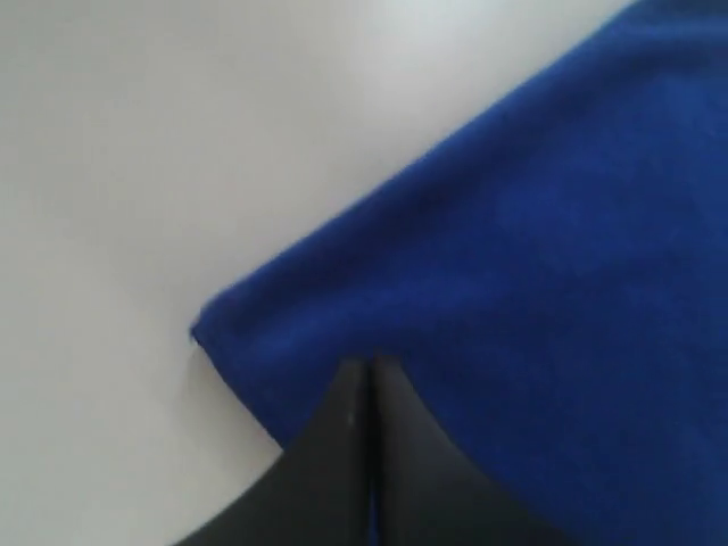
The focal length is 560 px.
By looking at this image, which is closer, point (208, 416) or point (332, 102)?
point (208, 416)

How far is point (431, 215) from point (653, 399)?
0.106m

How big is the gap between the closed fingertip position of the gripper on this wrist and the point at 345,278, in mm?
99

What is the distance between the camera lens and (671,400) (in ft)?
0.676

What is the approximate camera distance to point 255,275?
0.220 m

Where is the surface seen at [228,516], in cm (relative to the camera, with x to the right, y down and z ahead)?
(-1.5, 3.1, 6.4)

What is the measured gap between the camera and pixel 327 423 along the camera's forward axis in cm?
8.8

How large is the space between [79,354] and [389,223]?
12.8cm

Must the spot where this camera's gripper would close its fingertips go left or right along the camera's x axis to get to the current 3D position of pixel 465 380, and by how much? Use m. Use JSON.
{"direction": "right", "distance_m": 0.036}

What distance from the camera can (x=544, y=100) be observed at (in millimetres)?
248

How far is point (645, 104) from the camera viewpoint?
0.253 metres

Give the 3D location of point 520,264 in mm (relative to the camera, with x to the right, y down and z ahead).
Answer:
(63, 7, 223)

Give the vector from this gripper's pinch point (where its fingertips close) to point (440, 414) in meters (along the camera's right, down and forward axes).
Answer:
(0.027, 0.028, 0.082)

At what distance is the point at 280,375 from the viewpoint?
20.3 cm

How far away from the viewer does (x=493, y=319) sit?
0.703ft

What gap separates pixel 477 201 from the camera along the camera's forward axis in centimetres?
23.1

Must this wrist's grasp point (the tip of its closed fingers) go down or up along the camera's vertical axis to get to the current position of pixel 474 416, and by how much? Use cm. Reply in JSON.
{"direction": "down", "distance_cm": 2.9}

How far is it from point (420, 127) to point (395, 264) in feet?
0.232

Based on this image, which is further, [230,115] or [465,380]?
[230,115]

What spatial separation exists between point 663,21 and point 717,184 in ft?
0.290

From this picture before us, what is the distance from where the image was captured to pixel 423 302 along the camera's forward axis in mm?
216

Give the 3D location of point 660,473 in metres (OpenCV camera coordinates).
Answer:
(0.104, 0.079, 0.197)

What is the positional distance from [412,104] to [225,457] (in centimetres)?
16.9

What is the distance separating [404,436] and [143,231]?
0.179 metres

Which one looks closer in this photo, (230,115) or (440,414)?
(440,414)
